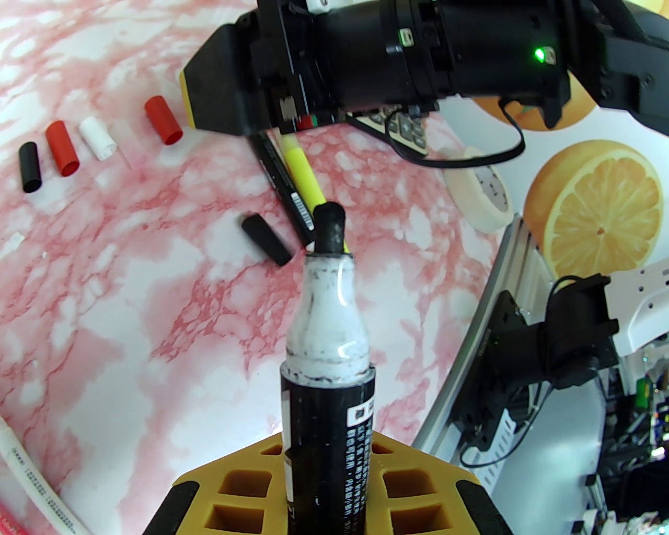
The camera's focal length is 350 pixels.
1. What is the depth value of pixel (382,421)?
23.9 cm
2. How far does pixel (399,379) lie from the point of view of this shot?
26.1 cm
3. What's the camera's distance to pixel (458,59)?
11.4 cm
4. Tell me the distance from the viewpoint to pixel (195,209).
21.4 cm
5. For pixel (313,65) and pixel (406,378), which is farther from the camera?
Pixel (406,378)
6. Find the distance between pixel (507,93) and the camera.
12.2 cm
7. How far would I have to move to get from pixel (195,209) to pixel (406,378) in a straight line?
19.9 cm
